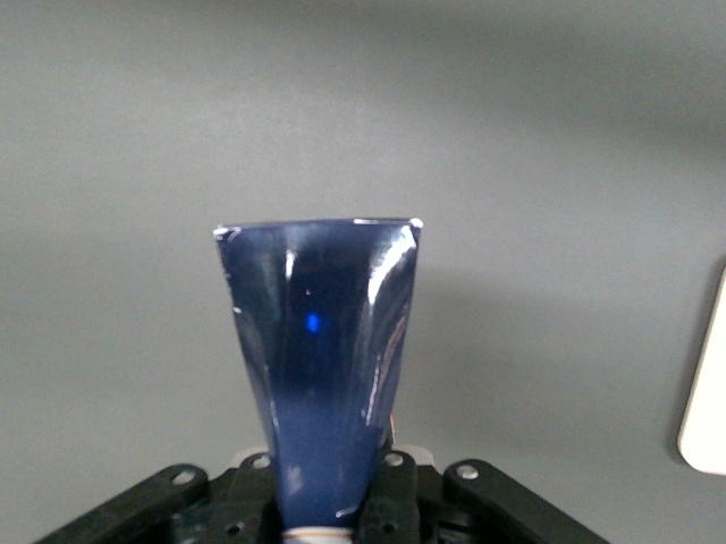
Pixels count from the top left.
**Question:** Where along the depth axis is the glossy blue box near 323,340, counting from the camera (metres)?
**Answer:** 0.092 metres

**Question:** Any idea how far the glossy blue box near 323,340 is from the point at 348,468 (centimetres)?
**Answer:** 2.9 centimetres

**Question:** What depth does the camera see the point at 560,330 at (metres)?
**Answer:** 0.398 metres

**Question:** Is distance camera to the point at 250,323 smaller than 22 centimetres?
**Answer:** Yes

